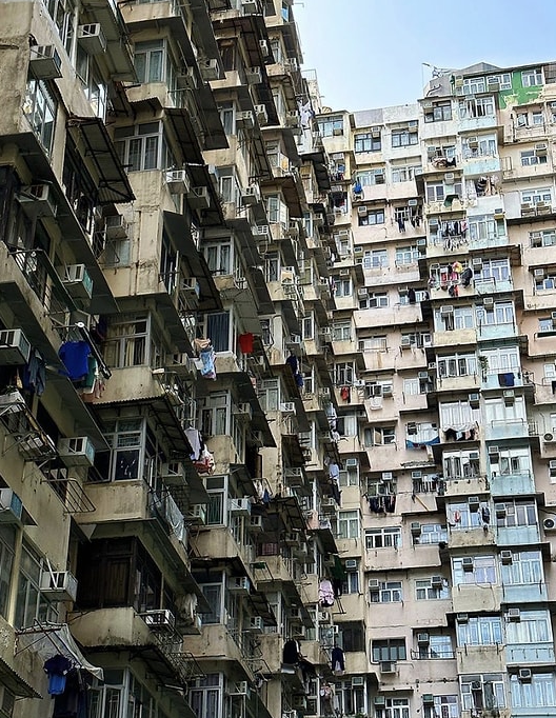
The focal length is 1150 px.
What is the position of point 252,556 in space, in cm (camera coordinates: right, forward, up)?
(-53, 2370, -407)

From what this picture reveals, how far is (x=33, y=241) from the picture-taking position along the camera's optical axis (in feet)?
48.8

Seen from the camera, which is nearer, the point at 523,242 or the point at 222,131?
the point at 222,131

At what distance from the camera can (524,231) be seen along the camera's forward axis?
40782mm

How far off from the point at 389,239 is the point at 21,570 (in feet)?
101

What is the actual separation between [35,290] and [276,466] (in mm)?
12827

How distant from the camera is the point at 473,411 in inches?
1441

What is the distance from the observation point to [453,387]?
3699cm

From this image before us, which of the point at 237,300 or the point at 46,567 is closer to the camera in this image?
the point at 46,567

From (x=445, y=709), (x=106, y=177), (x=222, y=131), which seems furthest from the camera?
(x=445, y=709)

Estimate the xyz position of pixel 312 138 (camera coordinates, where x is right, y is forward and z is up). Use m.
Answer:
(1.10, 37.12, 7.12)

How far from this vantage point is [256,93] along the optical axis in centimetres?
2870

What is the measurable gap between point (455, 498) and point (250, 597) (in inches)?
552

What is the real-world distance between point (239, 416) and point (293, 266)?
315 inches

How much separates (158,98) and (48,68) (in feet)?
17.0

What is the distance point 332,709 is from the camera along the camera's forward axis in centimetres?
3081

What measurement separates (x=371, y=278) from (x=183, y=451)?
24212 millimetres

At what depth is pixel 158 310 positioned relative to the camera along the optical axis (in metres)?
18.6

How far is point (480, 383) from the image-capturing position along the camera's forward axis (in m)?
36.8

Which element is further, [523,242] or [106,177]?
[523,242]

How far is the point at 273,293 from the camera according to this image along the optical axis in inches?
1130

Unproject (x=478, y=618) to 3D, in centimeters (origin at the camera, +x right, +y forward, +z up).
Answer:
(580, 3321, -751)

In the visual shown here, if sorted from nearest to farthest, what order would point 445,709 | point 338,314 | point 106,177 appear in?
1. point 106,177
2. point 445,709
3. point 338,314
